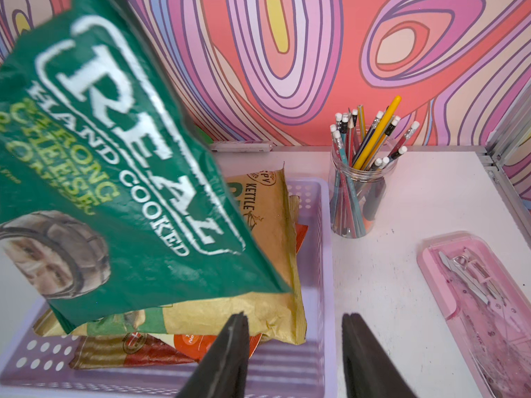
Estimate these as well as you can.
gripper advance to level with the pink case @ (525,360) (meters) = 0.106
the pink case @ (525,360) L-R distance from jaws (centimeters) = 26.6 right
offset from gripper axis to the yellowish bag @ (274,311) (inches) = 1.0 left, 4.3 down
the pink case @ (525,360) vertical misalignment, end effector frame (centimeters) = 20.1 down
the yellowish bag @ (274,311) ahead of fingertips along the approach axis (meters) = 0.093
